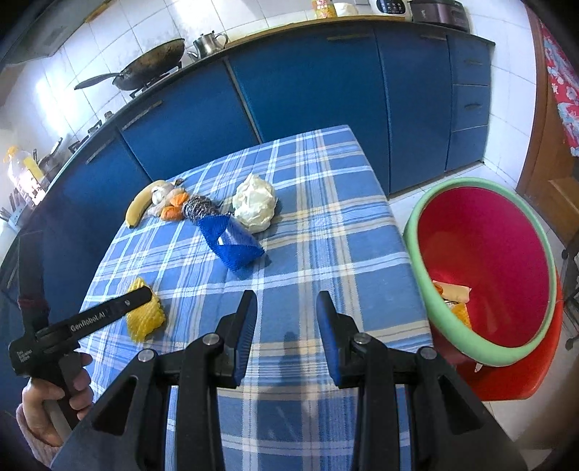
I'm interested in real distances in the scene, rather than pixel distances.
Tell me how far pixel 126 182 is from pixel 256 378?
0.742 meters

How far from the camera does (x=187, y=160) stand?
615 millimetres

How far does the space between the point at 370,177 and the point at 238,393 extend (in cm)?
28.2

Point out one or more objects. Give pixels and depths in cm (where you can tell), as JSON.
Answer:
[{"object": "white paper wad", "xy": [253, 202], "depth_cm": 23.3}, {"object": "crumpled blue net", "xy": [231, 242]}, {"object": "yellow foam net", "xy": [144, 315]}, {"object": "wok", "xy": [152, 65]}]

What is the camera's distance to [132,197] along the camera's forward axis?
63.1cm

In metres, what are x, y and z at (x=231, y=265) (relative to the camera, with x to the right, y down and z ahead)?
(-0.056, 0.025, 0.214)

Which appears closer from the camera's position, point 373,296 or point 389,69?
point 373,296

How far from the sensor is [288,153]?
0.372 m

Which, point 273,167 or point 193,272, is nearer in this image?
point 193,272

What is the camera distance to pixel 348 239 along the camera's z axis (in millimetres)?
217

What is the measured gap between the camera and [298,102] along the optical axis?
1.880ft

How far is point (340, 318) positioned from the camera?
9.2 centimetres

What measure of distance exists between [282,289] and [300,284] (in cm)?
1.7

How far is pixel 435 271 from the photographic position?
0.392m

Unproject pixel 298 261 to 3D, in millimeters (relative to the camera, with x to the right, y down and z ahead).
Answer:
(10, 21, 218)

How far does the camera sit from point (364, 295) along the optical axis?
6.90 inches

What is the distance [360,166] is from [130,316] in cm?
36.5

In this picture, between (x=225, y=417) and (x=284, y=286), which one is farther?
(x=284, y=286)
